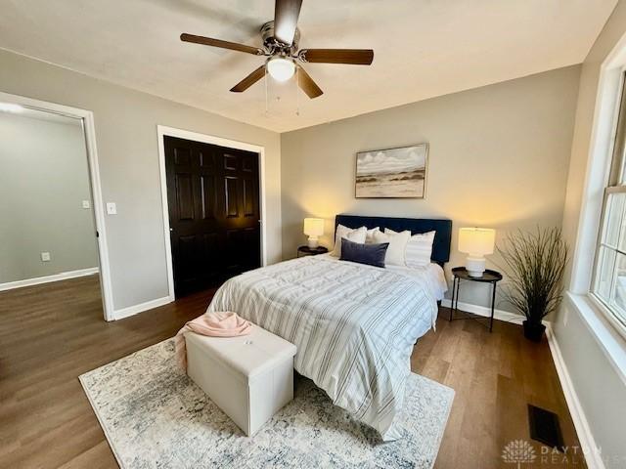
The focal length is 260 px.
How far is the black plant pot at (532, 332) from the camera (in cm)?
233.2
